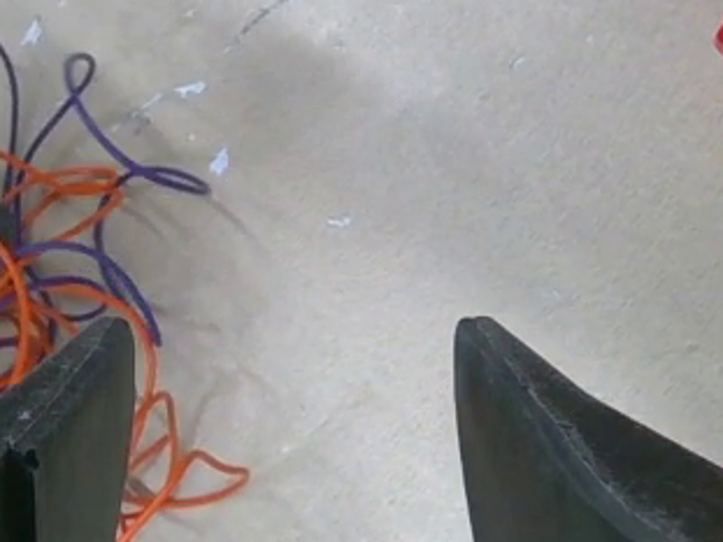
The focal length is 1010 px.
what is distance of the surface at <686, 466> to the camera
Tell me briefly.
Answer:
Depth: 9.3 centimeters.
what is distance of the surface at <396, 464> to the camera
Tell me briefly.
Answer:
Depth: 25.6 centimeters.
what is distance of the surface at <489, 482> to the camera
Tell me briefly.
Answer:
Depth: 12.4 centimeters.
